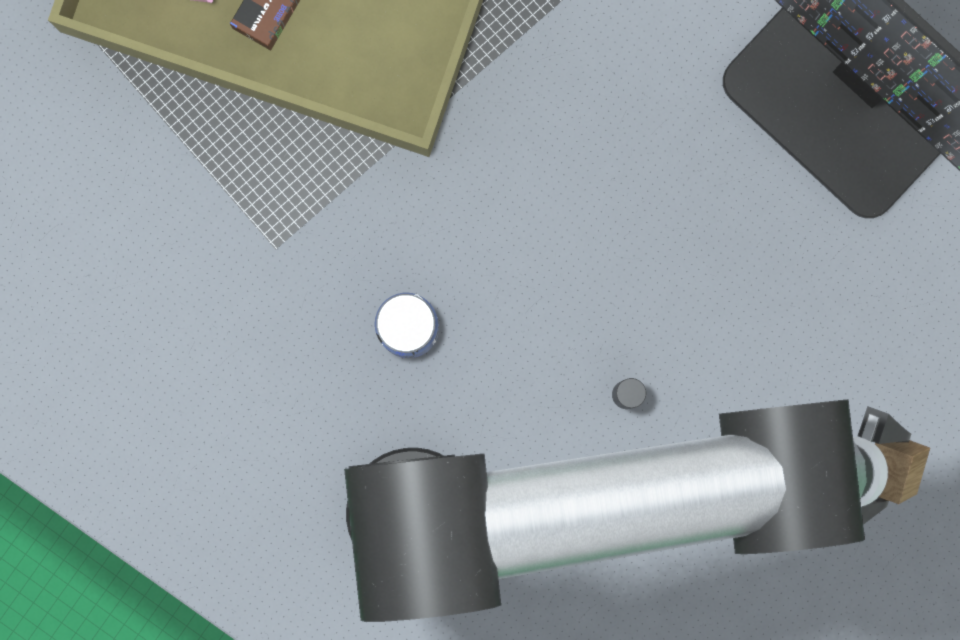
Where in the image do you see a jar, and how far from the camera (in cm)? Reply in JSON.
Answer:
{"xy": [407, 325], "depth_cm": 255.9}

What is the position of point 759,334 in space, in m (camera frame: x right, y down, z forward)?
(0.285, 0.015, 2.659)

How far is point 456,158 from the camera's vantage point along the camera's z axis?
266.7 centimetres

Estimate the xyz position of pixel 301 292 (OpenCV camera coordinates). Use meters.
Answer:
(-0.182, -0.028, 2.661)

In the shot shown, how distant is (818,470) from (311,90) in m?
0.879

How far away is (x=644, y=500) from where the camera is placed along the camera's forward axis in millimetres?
1923

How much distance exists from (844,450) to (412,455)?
0.708 m

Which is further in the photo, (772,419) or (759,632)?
(759,632)

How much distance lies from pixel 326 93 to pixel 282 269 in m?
0.185

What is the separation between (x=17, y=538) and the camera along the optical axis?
133.99 inches

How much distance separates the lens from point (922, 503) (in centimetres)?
265.0

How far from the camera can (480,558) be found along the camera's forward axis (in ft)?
6.061

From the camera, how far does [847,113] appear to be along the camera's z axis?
2659 mm

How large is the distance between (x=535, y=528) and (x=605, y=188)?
84.2cm

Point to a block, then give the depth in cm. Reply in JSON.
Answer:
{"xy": [903, 469], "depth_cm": 226.0}

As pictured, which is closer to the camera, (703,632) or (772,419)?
(772,419)

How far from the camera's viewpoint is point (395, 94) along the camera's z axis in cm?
266.7

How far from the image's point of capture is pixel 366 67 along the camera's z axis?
266.9 cm
